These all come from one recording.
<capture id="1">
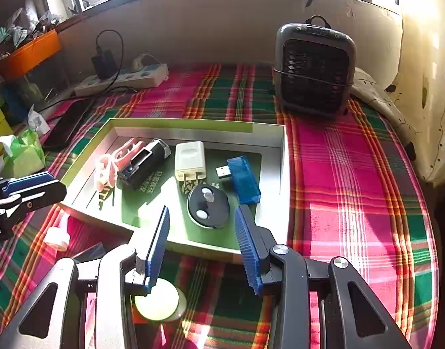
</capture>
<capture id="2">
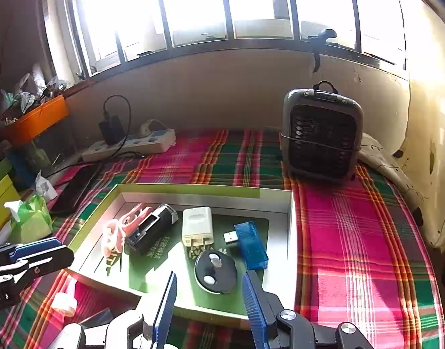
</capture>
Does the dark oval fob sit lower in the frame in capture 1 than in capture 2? no
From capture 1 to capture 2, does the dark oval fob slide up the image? no
